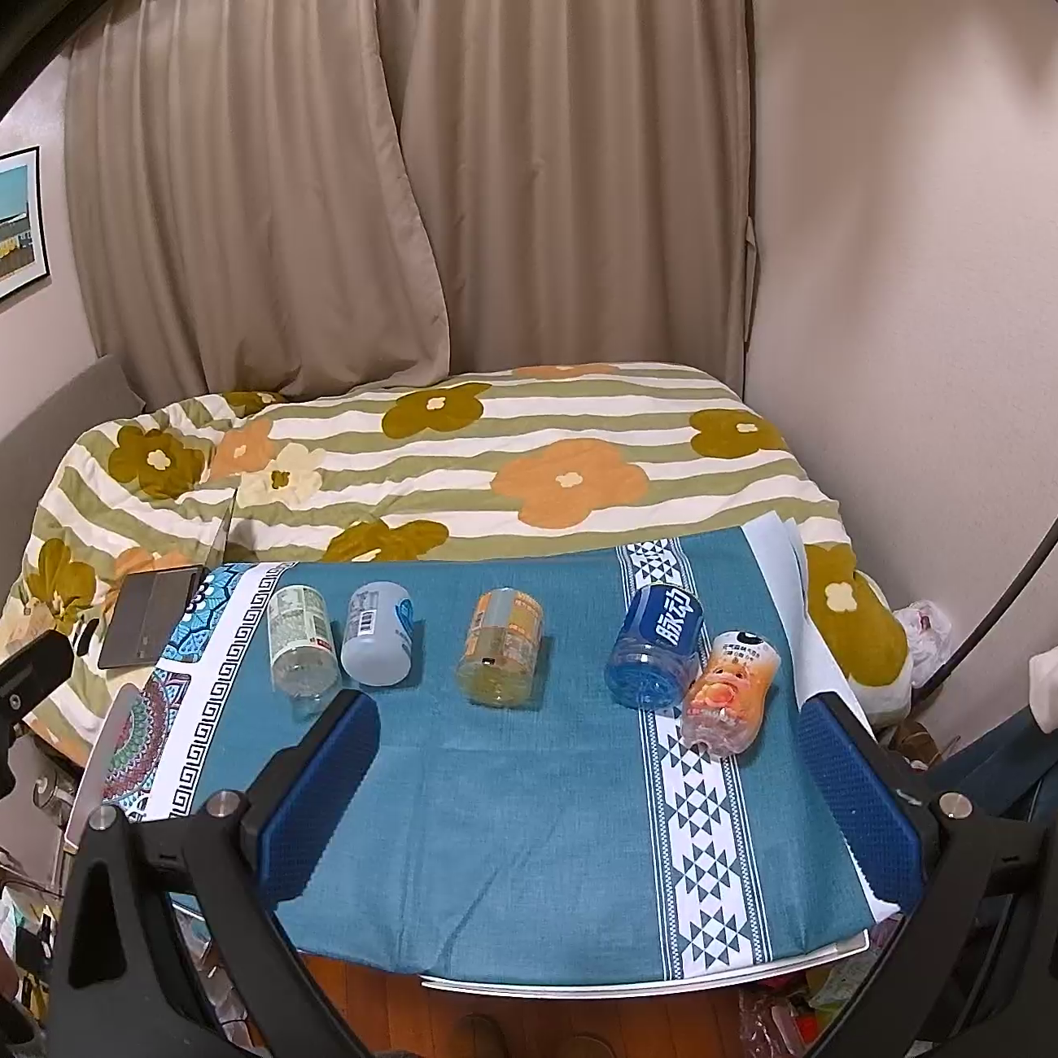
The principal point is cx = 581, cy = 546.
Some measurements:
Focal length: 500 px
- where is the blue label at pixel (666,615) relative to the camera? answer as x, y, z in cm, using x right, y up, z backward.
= (6.4, -4.7, -38.0)
